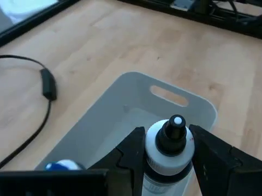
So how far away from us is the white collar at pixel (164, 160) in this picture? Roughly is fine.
Close to 3 inches.
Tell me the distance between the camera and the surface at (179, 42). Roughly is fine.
That's 17 inches.
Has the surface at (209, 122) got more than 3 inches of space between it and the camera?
Yes.
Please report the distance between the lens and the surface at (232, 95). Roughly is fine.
Close to 12 inches.
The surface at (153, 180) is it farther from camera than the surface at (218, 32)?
No.
